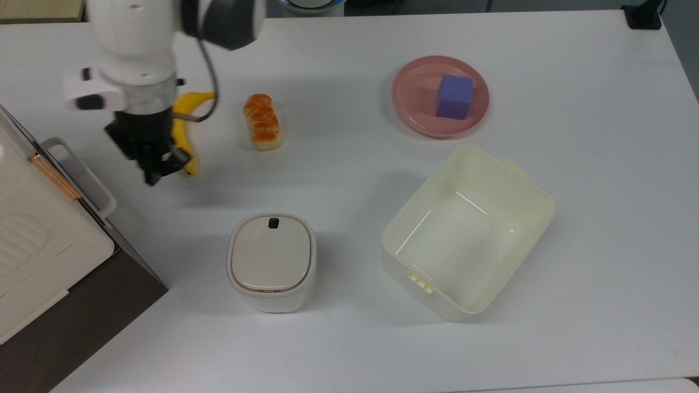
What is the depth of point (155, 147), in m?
0.671
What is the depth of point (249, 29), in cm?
58.4
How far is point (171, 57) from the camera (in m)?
0.568
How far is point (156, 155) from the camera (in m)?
0.684
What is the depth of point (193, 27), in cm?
58.1
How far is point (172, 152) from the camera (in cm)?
67.5
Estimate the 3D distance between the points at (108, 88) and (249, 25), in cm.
17.7
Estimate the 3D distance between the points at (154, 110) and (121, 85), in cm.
5.0
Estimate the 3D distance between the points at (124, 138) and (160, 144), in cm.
8.1
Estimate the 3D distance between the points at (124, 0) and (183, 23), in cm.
10.8
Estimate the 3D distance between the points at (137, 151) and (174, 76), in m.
0.157
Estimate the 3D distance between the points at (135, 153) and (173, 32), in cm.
22.1
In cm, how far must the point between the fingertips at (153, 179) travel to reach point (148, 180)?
1.2
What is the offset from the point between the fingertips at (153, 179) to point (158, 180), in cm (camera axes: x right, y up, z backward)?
1.3, -0.1, 1.4
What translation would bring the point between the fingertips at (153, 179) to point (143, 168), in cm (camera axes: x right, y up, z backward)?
0.0, 1.6, 3.4
